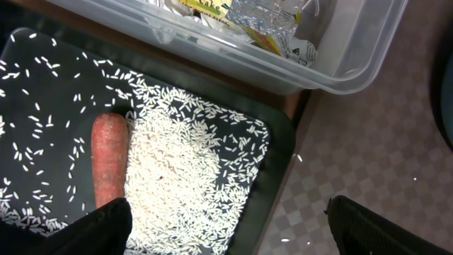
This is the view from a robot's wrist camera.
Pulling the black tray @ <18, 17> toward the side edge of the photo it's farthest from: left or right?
right
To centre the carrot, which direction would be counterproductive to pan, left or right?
right
